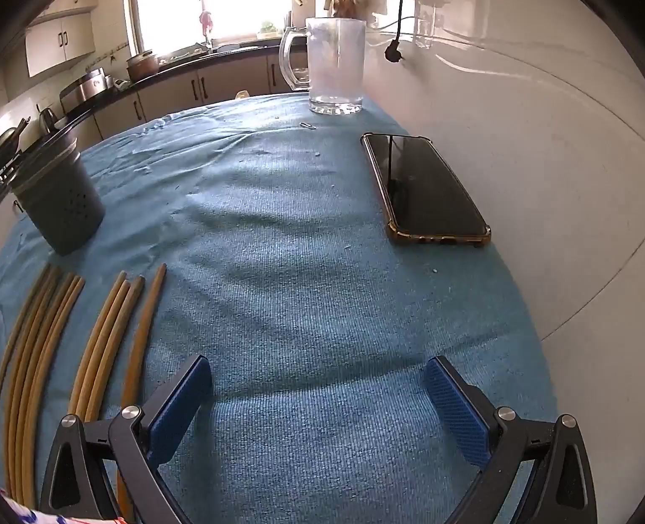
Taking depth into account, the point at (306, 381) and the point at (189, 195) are 17.6 cm apart.
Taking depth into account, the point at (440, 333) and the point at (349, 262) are 6.4 cm apart.
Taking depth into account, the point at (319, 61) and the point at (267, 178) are 22.4 cm apart.
